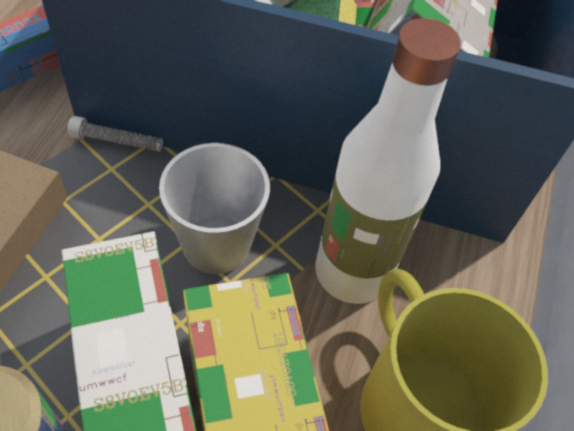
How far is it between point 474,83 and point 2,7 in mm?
486

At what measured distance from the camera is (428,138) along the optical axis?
1.201ft

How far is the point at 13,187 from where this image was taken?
1.608ft

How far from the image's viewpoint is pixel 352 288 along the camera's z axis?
1.573ft

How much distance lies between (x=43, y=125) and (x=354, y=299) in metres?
0.312

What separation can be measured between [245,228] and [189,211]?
7.9 centimetres

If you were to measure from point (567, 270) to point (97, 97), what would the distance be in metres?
1.018

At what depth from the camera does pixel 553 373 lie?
1148 mm

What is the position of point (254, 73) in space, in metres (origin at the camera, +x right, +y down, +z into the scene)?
(-0.023, -0.101, 0.466)

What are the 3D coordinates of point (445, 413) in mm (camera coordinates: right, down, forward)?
(108, 135, 453)

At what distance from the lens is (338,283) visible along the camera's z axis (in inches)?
18.96

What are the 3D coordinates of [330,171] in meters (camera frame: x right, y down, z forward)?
(0.035, -0.035, 0.529)

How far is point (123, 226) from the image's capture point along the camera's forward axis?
1.706ft

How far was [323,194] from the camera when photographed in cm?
55.2

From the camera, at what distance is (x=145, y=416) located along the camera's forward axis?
347 millimetres

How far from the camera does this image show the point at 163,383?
1.173ft

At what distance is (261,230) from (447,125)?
0.167 metres

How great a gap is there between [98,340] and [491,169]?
29.4 centimetres
